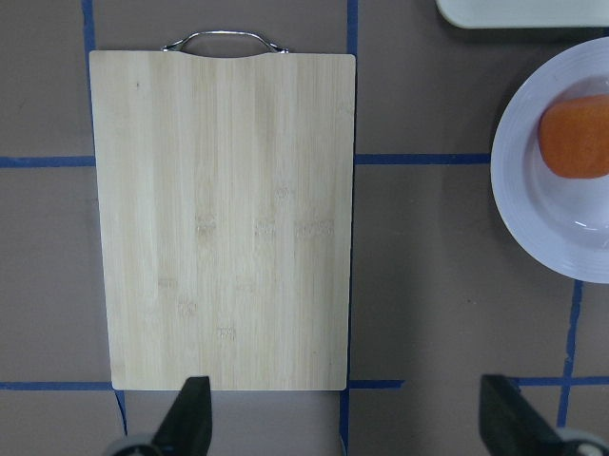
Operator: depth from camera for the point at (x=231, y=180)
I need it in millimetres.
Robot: Its depth is about 416 mm.
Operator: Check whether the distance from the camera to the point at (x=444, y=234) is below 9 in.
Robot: Nope
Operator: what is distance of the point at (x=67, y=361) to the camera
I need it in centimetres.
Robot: Depth: 45.7 cm.
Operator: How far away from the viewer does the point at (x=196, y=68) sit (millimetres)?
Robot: Roughly 398 mm from the viewpoint.
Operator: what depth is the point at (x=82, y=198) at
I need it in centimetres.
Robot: About 42.5 cm from the camera.
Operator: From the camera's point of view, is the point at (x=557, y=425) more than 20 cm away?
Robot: Yep
